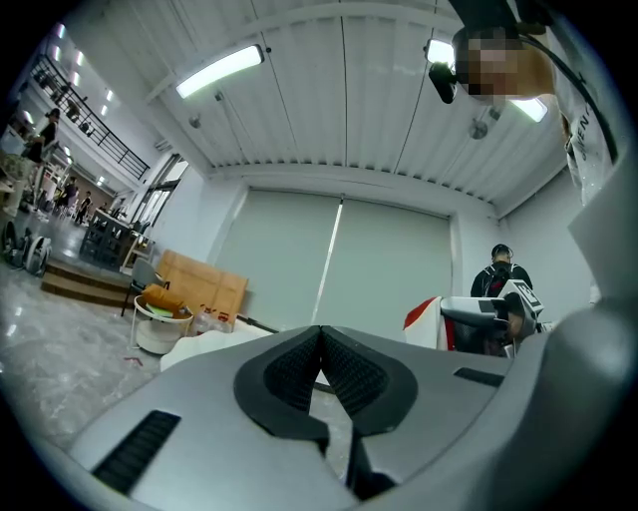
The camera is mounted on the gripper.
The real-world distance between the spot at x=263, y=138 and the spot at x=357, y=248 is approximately 2.3 meters.
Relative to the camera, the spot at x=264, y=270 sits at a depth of 2.2 meters.
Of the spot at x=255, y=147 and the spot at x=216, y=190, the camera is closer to the spot at x=255, y=147.
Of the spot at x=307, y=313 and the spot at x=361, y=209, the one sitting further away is the spot at x=361, y=209.
